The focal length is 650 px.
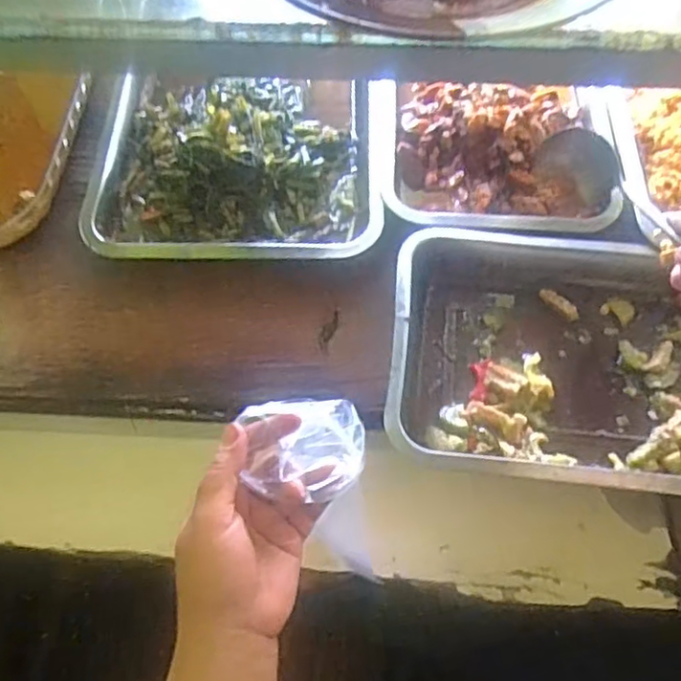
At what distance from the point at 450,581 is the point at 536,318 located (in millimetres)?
220

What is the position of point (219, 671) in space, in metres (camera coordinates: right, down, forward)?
(-0.061, 0.166, 0.323)

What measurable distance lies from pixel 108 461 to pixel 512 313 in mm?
471

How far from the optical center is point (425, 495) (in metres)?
0.50

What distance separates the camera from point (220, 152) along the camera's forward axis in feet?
1.84

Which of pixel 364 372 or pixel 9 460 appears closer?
pixel 364 372

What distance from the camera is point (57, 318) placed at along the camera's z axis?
1.766 feet

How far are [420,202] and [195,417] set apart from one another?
0.877 ft

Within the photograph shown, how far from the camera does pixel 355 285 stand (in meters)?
0.54

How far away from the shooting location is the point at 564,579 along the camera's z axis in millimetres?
481

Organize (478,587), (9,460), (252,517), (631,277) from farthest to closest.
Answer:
(9,460), (631,277), (478,587), (252,517)

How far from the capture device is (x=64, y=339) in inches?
20.84

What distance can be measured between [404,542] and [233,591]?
7.69 inches

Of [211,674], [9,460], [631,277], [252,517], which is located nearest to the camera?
[211,674]

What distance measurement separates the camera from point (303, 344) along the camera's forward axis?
0.53m

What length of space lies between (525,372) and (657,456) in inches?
4.27

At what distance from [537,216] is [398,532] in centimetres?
28.5

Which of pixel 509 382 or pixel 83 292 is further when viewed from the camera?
pixel 83 292

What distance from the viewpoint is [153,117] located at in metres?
0.62

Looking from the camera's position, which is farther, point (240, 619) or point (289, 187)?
point (289, 187)

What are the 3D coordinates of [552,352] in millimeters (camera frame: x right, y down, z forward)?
(172, 10, 525)

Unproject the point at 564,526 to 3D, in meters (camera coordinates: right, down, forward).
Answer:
(0.175, 0.145, 0.504)

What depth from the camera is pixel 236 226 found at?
1.852 ft
